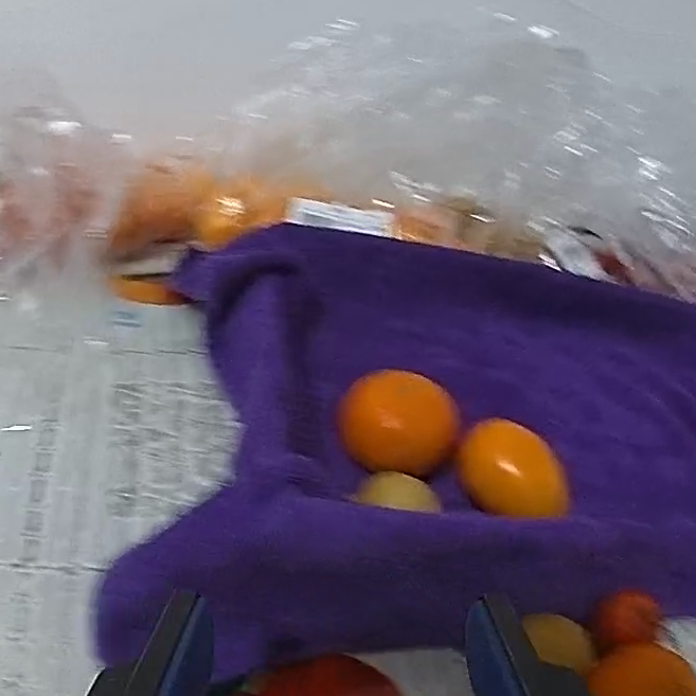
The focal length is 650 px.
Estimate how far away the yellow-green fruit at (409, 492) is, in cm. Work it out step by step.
Physical size ~ 2.3 cm
Edges: (361, 486), (436, 496)
Size in pixels = sqrt((436 - 361)**2 + (496 - 486)**2) = 76 px
Distance = focal length * physical size / size in pixels = 650 * 2.3 / 76 = 19.7 cm
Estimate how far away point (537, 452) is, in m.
0.213
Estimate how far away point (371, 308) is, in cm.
32.6
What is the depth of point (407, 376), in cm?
23.0
